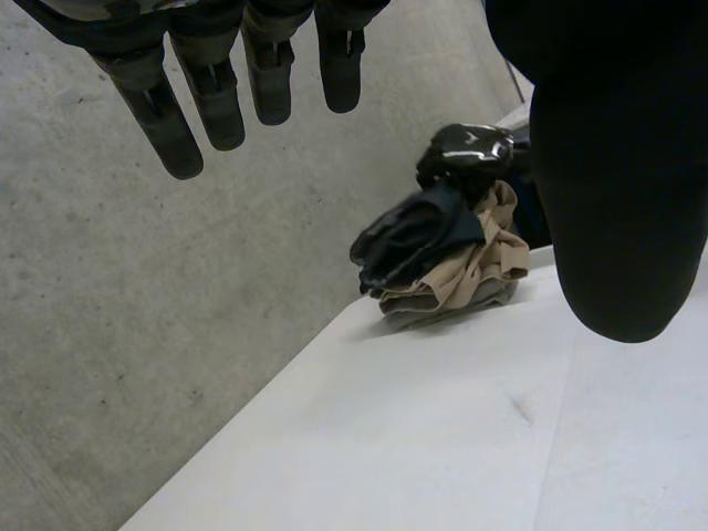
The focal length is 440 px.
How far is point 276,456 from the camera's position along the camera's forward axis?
1.789ft

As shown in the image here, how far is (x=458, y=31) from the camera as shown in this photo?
2018 mm

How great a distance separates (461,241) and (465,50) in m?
1.79

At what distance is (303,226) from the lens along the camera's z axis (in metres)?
0.97

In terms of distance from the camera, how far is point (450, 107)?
174.5 cm

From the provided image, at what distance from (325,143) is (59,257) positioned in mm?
674

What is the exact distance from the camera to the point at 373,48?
4.552 feet

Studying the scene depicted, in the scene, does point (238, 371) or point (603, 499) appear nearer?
point (603, 499)

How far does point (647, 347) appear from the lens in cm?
40.3

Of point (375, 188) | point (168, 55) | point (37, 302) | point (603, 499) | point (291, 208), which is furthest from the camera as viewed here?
point (375, 188)

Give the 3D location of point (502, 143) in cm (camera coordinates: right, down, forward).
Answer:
(20.0, -17.1, 58.8)

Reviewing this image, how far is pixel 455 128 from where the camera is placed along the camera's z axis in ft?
2.01

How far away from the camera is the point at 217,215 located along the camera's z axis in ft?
2.67

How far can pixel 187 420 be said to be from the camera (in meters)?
0.68

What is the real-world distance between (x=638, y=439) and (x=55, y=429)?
64.7cm

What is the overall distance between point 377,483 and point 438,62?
68.08 inches

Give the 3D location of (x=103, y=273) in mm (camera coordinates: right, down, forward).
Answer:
(-374, 7, 641)

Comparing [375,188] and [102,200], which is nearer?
[102,200]

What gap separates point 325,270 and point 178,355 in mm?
395

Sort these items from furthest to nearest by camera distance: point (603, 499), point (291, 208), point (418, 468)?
point (291, 208)
point (418, 468)
point (603, 499)

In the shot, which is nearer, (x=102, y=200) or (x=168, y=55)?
(x=102, y=200)

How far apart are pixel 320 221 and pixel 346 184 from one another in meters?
0.16

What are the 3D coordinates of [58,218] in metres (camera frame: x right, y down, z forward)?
(-0.424, -0.073, 0.614)
